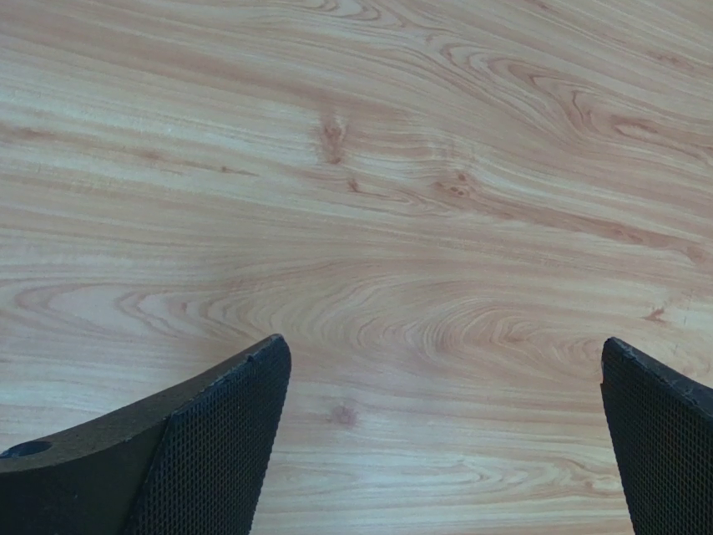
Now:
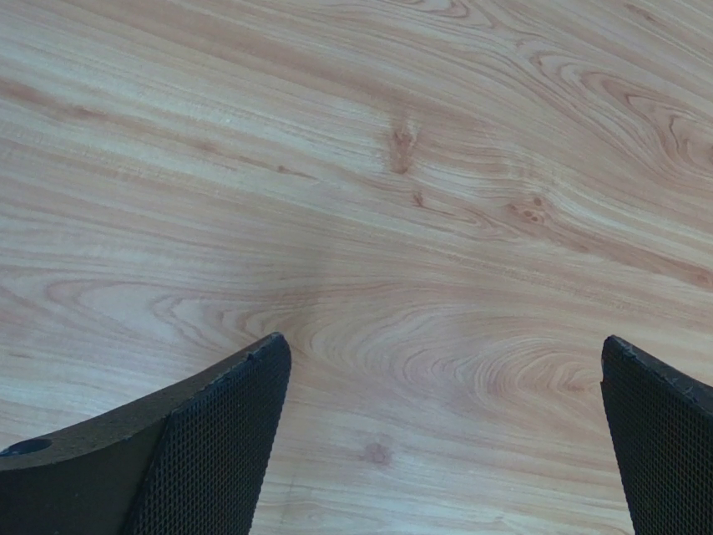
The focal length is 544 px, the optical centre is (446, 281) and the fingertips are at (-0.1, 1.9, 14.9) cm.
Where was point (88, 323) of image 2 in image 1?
[60, 325]
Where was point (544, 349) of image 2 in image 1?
[483, 307]
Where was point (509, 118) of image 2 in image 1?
[427, 105]
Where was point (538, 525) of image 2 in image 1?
[496, 464]
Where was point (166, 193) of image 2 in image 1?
[119, 200]
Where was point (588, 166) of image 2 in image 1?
[503, 142]
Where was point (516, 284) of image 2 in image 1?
[451, 253]
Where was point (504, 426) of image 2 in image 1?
[455, 380]
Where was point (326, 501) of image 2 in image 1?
[302, 463]
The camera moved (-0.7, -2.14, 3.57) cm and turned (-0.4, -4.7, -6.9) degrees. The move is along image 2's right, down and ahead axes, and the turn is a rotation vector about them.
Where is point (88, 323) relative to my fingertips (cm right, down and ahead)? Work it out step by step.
Same point in image 1: (60, 325)
Lens distortion: small
With the camera's turn undone = (60, 325) rotated by (0.4, 4.7, 6.9) degrees = (121, 277)
Disparity in y = 277 - 323 = -46 px
Pixels from centre = 277 - 281 = -4 px
Depth = (focal length * move down - pixels from centre * move ahead) / disparity = (544 * (-2.14) - (-4) * 3.57) / (-46) = (-1164.16 - (-14.28)) / (-46) = -1149.88 / (-46) = 25.0 cm
Right of the camera: about -16.6 cm
Down from the camera: about 2.0 cm
Offset = (right, down, depth) - fingertips = (-16.6, 2.0, 25.0) - (-0.1, 1.9, 14.9) = (-16.5, 0.1, 10.1) cm
If I closed now, would that point be between the fingertips? no
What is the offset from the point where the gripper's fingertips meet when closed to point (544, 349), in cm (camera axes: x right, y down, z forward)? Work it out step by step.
Same point in image 1: (483, 307)
Lens distortion: small
With the camera's turn undone = (483, 307) rotated by (0.4, 4.7, 6.9) degrees = (525, 310)
Disparity in y = 310 - 349 = -39 px
Pixels from centre = 310 - 281 = 29 px
Depth = (focal length * move down - pixels from centre * move ahead) / disparity = (544 * (-2.14) - 29 * 3.57) / (-39) = (-1164.16 - 103.53) / (-39) = -1267.69 / (-39) = 32.5 cm
Right of the camera = (x - centre x) * depth / focal length = (544 - 446) * 32.5 / 544 = 5.9 cm
Down from the camera = (y - centre y) * depth / focal length = (349 - 281) * 32.5 / 544 = 4.1 cm
Offset = (right, down, depth) - fingertips = (5.9, 4.1, 32.5) - (-0.1, 1.9, 14.9) = (6.0, 2.2, 17.6) cm
If I closed now, would that point be between the fingertips? no
